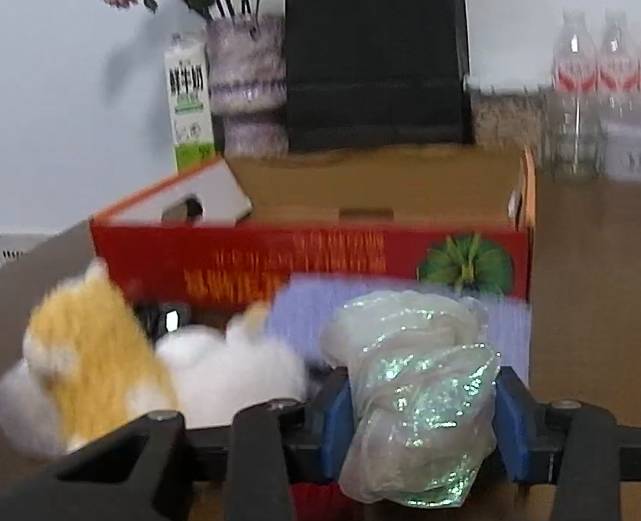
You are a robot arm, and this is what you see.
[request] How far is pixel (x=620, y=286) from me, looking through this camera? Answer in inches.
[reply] Estimated at 14.3 inches.
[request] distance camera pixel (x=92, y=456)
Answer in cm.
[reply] I'd estimate 8.1 centimetres.
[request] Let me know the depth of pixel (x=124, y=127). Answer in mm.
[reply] Looks like 1050 millimetres.
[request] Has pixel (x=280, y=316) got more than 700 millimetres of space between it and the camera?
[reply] no
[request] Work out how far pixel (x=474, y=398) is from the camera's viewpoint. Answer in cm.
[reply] Around 12.6 centimetres.
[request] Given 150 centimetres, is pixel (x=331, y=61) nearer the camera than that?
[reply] yes
